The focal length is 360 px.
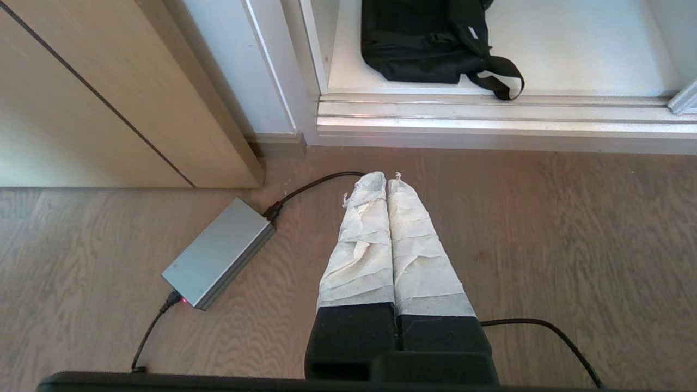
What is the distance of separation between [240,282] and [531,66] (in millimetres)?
825

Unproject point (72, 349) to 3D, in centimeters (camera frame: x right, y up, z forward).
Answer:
(-57.3, -30.7, 72.1)

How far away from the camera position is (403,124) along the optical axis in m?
0.797

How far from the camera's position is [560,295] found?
27.08 inches

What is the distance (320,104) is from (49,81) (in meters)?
0.497

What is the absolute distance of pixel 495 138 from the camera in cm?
80.1

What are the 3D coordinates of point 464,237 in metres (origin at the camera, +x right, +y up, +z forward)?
(0.243, -0.077, 0.752)

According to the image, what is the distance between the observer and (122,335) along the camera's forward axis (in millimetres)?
724

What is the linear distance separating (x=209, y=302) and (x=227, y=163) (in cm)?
28.4

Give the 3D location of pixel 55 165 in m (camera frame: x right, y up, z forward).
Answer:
(-0.628, 0.077, 0.743)

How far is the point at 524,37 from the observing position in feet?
2.840

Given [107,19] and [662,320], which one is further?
[662,320]

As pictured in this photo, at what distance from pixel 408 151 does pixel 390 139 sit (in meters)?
0.055

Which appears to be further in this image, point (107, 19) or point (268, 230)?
point (268, 230)

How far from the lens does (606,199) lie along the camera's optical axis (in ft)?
2.501

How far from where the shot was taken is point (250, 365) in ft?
2.226

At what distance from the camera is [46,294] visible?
30.49 inches

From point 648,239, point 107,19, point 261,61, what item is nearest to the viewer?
point 107,19

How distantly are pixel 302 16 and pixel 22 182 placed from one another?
0.779 meters

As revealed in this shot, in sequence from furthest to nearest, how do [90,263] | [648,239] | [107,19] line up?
[90,263], [648,239], [107,19]

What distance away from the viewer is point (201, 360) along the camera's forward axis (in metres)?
0.689

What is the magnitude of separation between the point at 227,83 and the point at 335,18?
1.356ft

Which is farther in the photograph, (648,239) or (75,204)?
(75,204)
